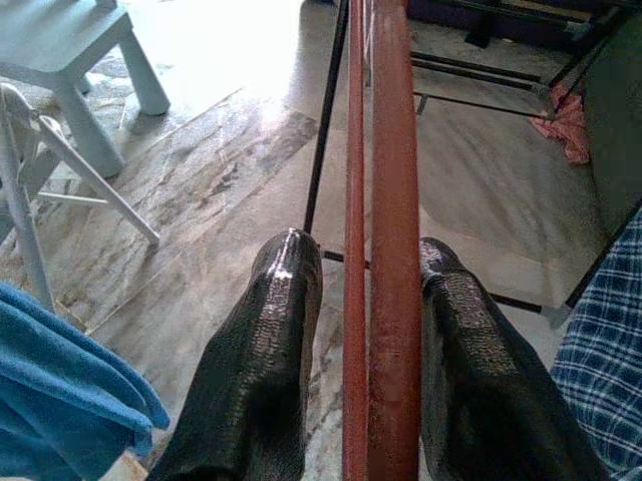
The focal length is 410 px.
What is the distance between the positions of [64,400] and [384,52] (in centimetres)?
35.0

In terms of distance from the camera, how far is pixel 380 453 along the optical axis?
64mm

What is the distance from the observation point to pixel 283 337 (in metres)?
0.062

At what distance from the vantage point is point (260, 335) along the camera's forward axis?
2.43 inches

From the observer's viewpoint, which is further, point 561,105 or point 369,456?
point 561,105

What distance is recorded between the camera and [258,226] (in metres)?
0.909

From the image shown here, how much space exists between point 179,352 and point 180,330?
4.2 cm

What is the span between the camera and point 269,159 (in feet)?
3.331

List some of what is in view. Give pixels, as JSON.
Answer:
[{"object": "hanger", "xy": [392, 150]}]

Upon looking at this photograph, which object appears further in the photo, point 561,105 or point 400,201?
point 561,105

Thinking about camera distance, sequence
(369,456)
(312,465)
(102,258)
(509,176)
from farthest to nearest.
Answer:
(509,176)
(102,258)
(312,465)
(369,456)

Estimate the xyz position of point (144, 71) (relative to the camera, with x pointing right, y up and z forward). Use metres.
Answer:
(-0.432, 0.407, 0.990)

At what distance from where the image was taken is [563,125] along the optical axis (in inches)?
42.83

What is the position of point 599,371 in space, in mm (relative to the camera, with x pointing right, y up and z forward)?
(206, -99, 305)

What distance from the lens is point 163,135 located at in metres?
1.037

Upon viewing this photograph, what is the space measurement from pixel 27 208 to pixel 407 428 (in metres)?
0.546

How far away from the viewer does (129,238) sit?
0.875m

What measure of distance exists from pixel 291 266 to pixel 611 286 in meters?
0.320
